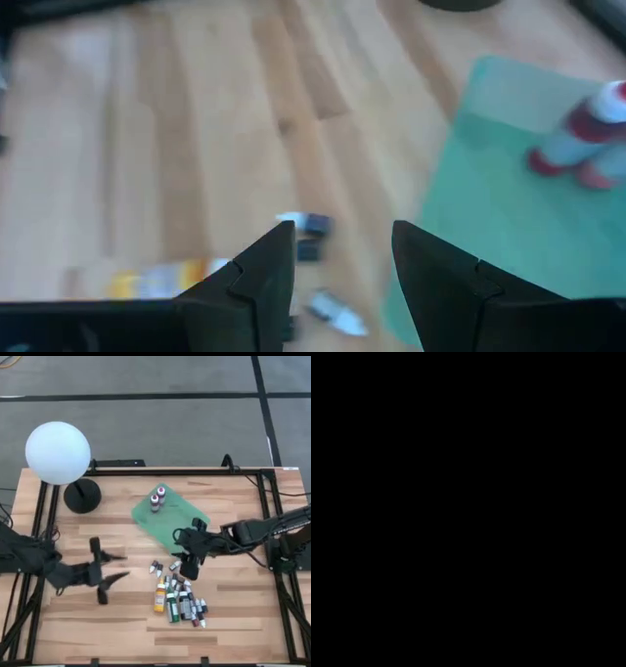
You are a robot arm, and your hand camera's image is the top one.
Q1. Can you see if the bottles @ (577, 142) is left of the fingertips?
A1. nope

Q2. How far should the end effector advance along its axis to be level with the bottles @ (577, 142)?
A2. 0.150 metres

